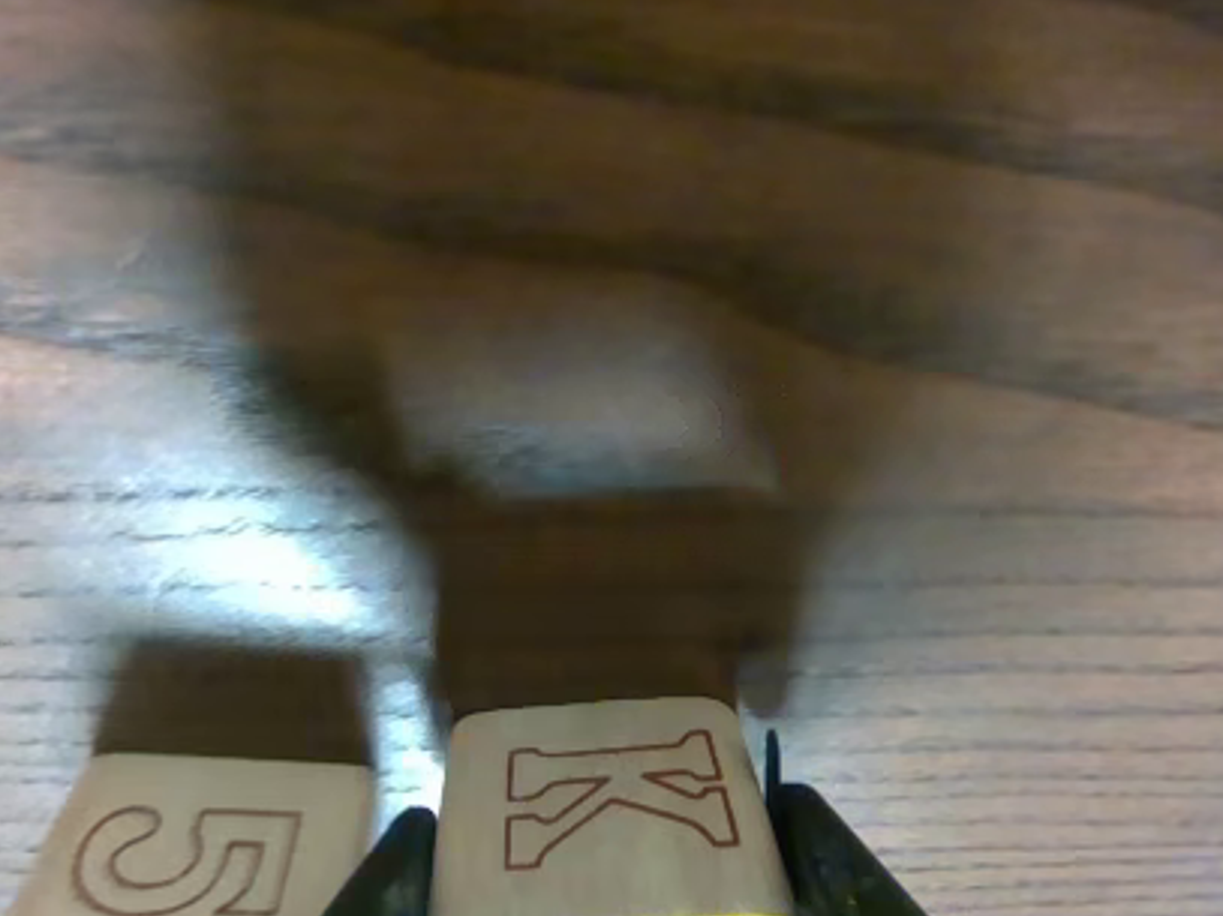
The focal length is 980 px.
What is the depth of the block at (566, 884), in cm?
8.1
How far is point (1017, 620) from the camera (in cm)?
9.9
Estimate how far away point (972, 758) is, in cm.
10.9
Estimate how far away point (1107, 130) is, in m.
0.07
